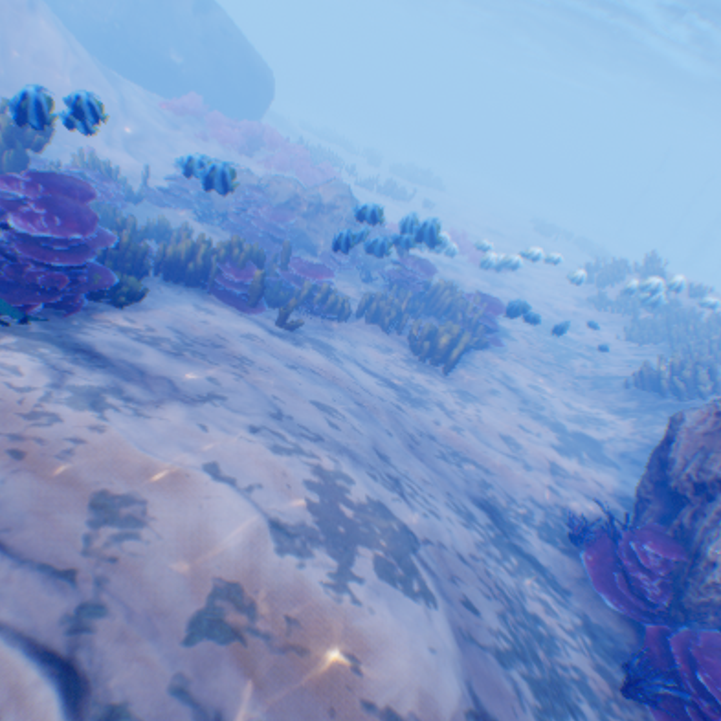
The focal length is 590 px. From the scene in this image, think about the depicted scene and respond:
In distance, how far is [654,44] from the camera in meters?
39.3

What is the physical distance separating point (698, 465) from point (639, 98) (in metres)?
66.5

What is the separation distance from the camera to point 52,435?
372cm

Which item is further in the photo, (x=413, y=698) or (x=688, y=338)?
(x=688, y=338)

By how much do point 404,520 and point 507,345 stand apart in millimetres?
10385

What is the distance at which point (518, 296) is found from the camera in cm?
2021

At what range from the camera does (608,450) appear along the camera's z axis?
437 inches

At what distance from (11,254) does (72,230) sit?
0.87 meters

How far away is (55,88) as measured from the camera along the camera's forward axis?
54.5ft

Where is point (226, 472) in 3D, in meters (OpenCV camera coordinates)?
(-0.94, 0.78, 4.01)

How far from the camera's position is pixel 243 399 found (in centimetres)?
528

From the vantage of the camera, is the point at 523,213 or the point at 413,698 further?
the point at 523,213

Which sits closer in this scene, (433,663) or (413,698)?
(413,698)

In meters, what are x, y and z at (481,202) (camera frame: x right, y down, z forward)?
(8.88, -11.64, 44.48)

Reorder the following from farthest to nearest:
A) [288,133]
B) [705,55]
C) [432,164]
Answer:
[432,164], [705,55], [288,133]

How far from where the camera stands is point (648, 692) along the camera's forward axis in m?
5.54

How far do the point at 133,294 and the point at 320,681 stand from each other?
5467 mm

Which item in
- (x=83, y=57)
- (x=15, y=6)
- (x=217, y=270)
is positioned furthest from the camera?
(x=83, y=57)

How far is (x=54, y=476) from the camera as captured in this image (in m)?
3.36

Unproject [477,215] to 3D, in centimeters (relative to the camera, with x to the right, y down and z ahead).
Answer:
(666, -827, 3440)

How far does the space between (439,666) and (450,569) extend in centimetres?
134

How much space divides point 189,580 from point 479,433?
7.25m

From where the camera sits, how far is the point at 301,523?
3921mm
